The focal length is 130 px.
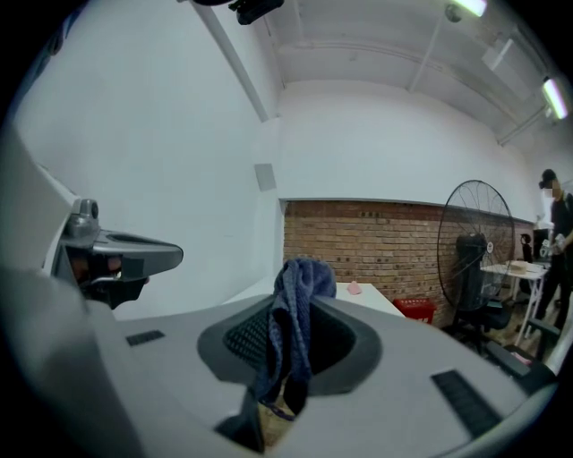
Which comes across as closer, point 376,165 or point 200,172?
point 200,172

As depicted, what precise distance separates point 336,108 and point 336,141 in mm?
492

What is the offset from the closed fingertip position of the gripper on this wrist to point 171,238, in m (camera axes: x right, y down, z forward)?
(-0.429, -0.016, 0.300)

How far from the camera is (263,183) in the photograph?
3.613ft

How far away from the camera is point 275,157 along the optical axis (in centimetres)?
103.6

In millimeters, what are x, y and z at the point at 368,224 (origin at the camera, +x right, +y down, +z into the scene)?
(713, -30, 1119)

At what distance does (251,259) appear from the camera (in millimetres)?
1014

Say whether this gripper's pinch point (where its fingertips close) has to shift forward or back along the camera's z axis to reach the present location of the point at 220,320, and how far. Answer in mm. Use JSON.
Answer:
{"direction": "back", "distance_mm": 45}

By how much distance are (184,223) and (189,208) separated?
0.064 metres

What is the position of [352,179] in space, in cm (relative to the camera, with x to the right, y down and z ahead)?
(52.8, -41.2, 103.9)

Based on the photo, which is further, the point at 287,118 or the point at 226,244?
the point at 287,118

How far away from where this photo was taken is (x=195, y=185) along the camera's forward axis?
509 mm

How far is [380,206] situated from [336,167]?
54.1 cm

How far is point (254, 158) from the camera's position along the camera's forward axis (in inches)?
39.76

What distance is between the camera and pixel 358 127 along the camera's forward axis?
1062 millimetres

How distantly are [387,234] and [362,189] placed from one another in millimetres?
481

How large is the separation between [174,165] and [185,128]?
180 mm

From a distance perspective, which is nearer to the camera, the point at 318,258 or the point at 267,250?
the point at 267,250

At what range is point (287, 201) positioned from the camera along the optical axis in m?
1.302

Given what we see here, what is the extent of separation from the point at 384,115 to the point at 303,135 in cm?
94.0

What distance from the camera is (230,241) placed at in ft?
2.527

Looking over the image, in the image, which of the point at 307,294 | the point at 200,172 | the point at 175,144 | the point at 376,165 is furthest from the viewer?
the point at 376,165

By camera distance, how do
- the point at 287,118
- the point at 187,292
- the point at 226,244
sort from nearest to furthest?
the point at 187,292 → the point at 226,244 → the point at 287,118

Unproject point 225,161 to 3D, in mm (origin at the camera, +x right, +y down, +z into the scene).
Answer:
(-367, -383, 684)

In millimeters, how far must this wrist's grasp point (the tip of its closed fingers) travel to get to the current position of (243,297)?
649

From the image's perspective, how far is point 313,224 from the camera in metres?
1.228

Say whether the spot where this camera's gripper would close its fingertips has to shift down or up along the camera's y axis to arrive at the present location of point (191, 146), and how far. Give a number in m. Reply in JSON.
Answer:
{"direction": "up", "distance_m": 0.405}
